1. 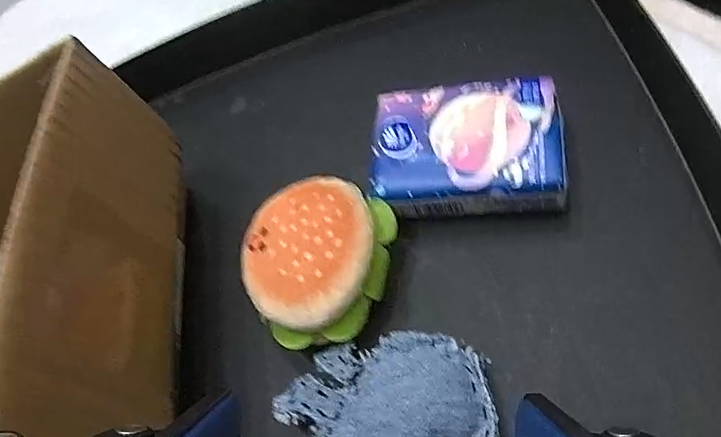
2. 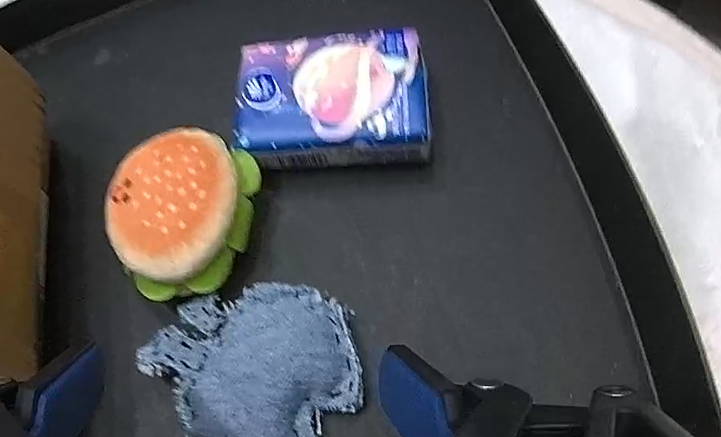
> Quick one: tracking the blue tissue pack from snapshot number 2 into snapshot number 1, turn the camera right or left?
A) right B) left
A
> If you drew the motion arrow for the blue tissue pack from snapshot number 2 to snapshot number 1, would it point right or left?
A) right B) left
A
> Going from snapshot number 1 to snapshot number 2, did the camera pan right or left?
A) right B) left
A
